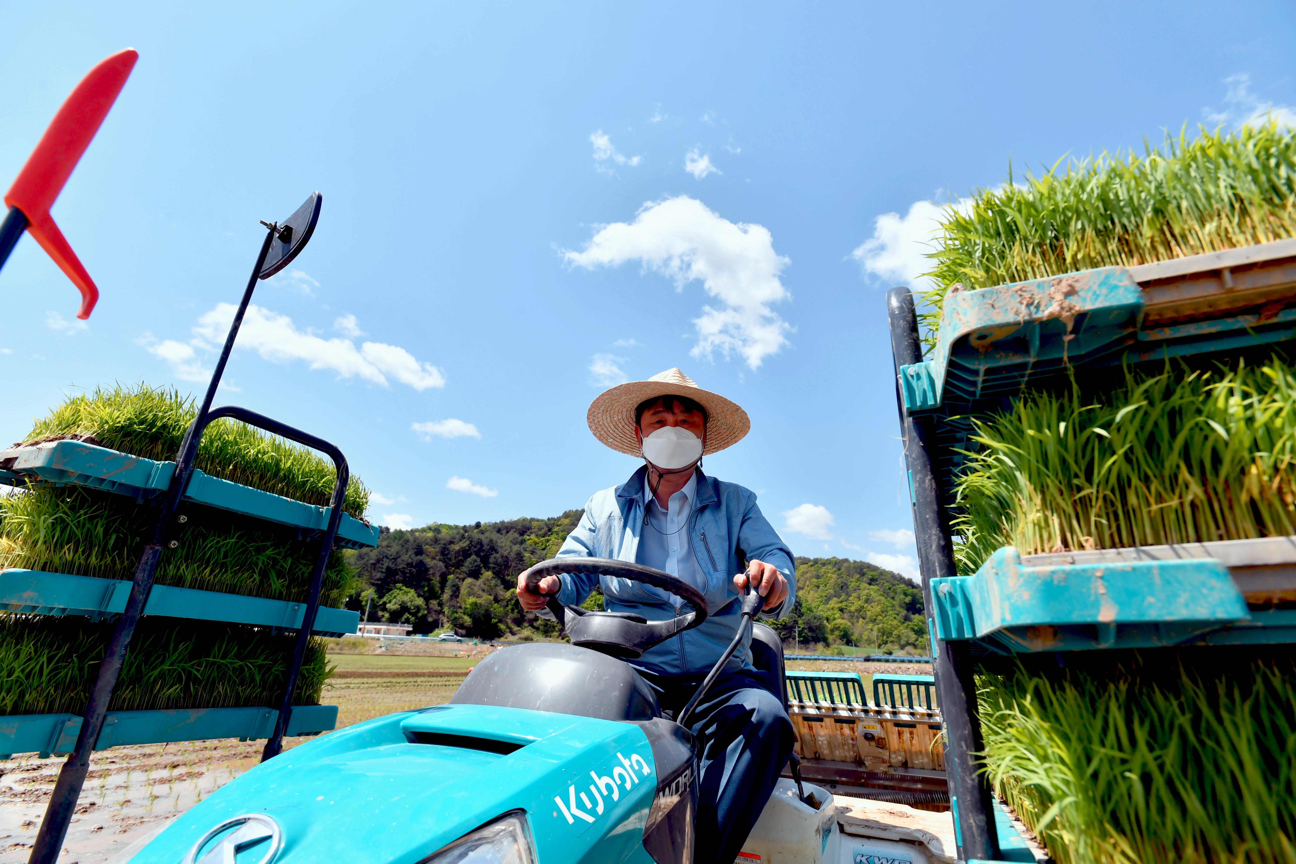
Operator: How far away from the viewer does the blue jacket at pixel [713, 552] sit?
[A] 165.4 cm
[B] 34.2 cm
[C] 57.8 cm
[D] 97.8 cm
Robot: A
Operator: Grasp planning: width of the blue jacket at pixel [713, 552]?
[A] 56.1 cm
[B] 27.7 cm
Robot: A
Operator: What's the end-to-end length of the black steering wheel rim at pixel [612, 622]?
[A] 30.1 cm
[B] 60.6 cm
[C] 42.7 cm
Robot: A
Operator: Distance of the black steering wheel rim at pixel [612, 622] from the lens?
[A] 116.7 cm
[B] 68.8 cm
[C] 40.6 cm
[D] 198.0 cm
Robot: A
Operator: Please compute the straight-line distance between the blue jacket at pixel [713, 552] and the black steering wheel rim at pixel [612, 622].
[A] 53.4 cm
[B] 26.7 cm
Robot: A
